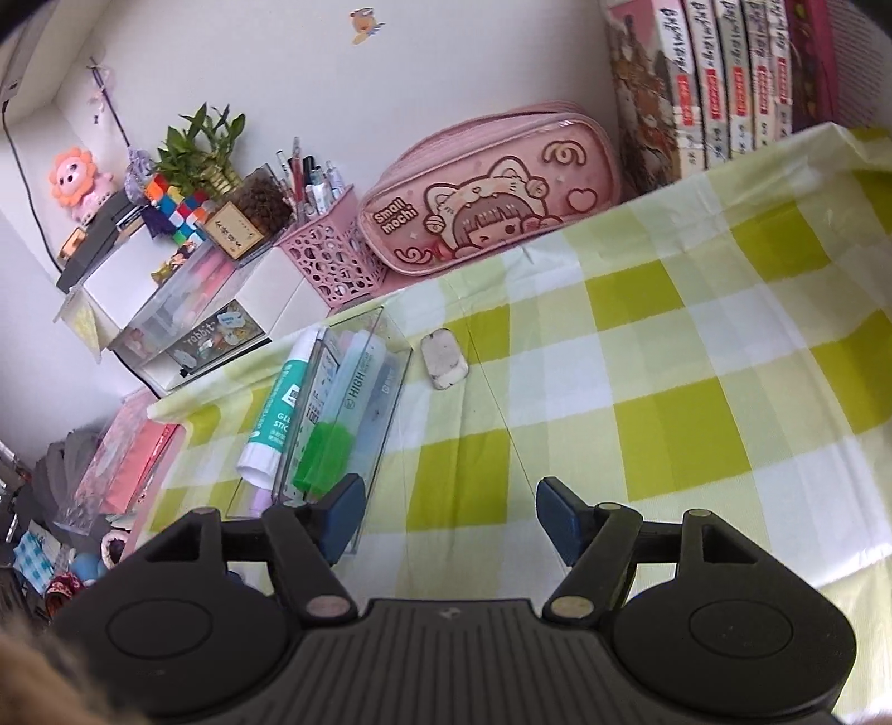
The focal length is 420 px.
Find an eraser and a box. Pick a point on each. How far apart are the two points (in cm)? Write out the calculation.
Eraser: at (444, 360), depth ≈ 27.2 cm
Box: at (385, 391), depth ≈ 27.6 cm
Offset across the image ≈ 4.4 cm
Depth offset = 27.6 - 27.2 = 0.4 cm
Distance = √(offset across the image² + depth offset²) = √(4.4² + 0.4²) = 4.4 cm
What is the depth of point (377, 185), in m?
0.32
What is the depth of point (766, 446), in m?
0.14
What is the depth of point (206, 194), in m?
0.39
